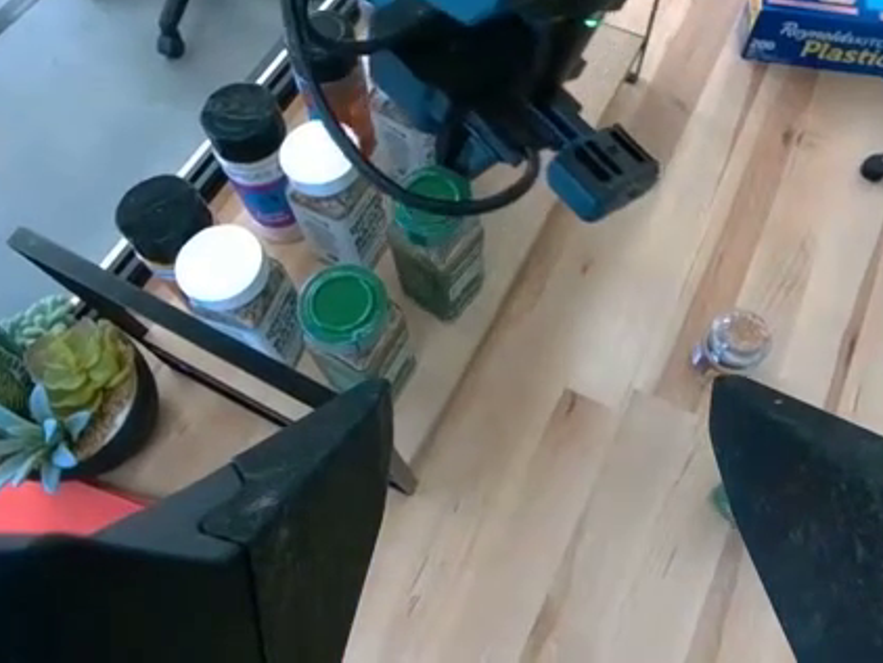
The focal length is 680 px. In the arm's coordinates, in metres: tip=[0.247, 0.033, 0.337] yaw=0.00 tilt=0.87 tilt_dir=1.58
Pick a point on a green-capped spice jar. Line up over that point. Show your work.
Green-capped spice jar: at (350, 318)
Where the gripper would land: (507, 606)
Error right in the picture ≈ -0.078 m
Error up in the picture ≈ 0.115 m
Picture right, in the arm's axes = (cos(yaw), sin(yaw)) = (cos(0.00), sin(0.00)) = (1.000, 0.000)
Picture up, in the arm's axes = (-sin(yaw), cos(yaw)) = (0.000, 1.000)
Move = error right * picture right + error up * picture up = -0.078 * (1.000, 0.000) + 0.115 * (0.000, 1.000) = (-0.078, 0.115) m
Goal = tip + move = (0.247, 0.033) + (-0.078, 0.115) = (0.169, 0.148) m
Distance to move = sqrt((-0.078)^2 + 0.115^2) = 0.139 m
Lined up already (within 0.02 m)? 0.139 >= 0.02, so no
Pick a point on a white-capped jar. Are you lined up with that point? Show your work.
White-capped jar: at (235, 283)
Where the gripper would land: (507, 606)
Error right in the picture ≈ -0.137 m
Error up in the picture ≈ 0.135 m
Picture right, in the arm's axes = (cos(yaw), sin(yaw)) = (cos(0.00), sin(0.00)) = (1.000, 0.000)
Picture up, in the arm's axes = (-sin(yaw), cos(yaw)) = (0.000, 1.000)
Move = error right * picture right + error up * picture up = -0.137 * (1.000, 0.000) + 0.135 * (0.000, 1.000) = (-0.137, 0.135) m
Goal = tip + move = (0.247, 0.033) + (-0.137, 0.135) = (0.110, 0.168) m
Distance to move = sqrt((-0.137)^2 + 0.135^2) = 0.192 m
Lined up (within 0.02 m)? 0.192 >= 0.02, so no
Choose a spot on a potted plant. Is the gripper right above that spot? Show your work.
Potted plant: at (49, 371)
Where the gripper would land: (507, 606)
Error right in the picture ≈ -0.269 m
Error up in the picture ≈ 0.118 m
Picture right, in the arm's axes = (cos(yaw), sin(yaw)) = (cos(0.00), sin(0.00)) = (1.000, 0.000)
Picture up, in the arm's axes = (-sin(yaw), cos(yaw)) = (0.000, 1.000)
Move = error right * picture right + error up * picture up = -0.269 * (1.000, 0.000) + 0.118 * (0.000, 1.000) = (-0.269, 0.118) m
Goal = tip + move = (0.247, 0.033) + (-0.269, 0.118) = (-0.022, 0.151) m
Distance to move = sqrt((-0.269)^2 + 0.118^2) = 0.294 m
Lined up (within 0.02 m)? 0.294 >= 0.02, so no
